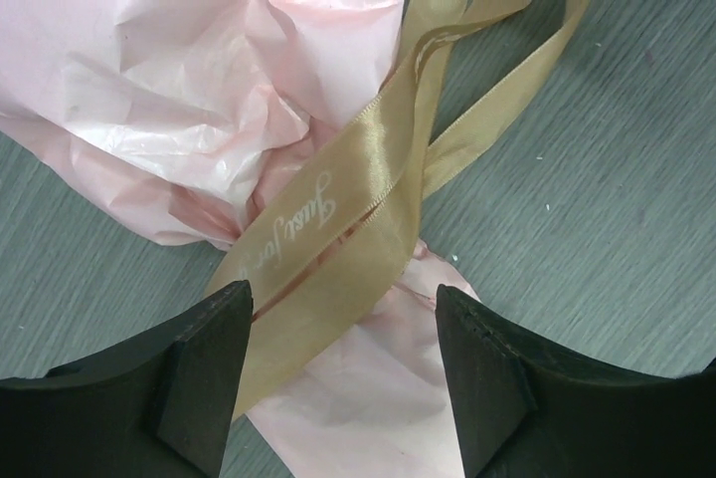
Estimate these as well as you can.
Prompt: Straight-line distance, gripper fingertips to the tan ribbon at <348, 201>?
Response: 3.2cm

